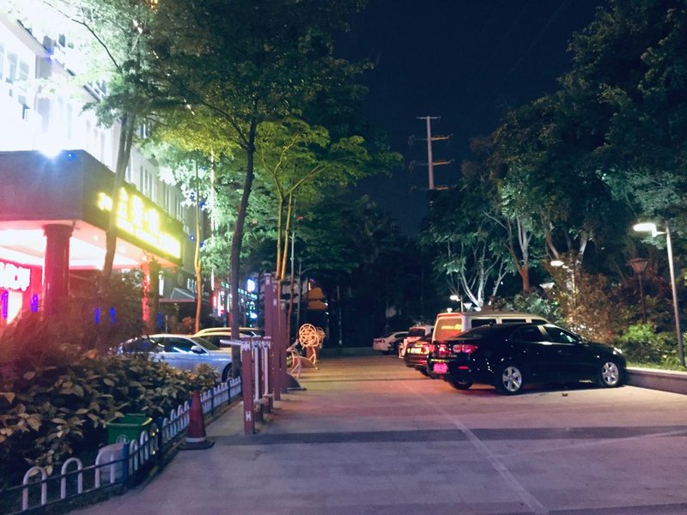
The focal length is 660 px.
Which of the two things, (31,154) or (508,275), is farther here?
(508,275)

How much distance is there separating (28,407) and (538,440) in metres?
6.04

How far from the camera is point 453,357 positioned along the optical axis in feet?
47.4

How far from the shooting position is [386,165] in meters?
21.5

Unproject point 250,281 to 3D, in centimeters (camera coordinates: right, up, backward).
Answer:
(-642, -169, -4556)

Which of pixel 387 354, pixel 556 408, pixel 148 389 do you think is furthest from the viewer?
pixel 387 354

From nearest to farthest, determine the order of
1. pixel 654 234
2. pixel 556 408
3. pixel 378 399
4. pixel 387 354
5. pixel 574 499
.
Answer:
pixel 574 499
pixel 556 408
pixel 378 399
pixel 654 234
pixel 387 354

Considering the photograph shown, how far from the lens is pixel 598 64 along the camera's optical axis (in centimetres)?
1656

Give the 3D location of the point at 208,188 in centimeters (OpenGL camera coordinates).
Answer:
(-513, 262, -2509)

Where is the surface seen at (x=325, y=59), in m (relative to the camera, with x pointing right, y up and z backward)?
(-0.41, 4.38, -14.63)

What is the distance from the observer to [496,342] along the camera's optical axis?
14242 millimetres

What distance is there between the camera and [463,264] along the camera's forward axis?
35906mm

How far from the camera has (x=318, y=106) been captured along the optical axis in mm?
18297

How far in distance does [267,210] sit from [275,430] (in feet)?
56.6

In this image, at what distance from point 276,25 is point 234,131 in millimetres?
3215

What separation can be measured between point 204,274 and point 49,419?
26690 mm

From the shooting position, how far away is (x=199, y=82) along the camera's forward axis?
13383mm

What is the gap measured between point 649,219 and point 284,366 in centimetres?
1049

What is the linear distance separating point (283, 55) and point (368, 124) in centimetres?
750

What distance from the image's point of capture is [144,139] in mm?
20031

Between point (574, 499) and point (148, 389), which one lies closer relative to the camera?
point (574, 499)

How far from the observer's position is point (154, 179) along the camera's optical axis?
27094 mm

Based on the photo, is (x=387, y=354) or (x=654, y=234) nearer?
(x=654, y=234)
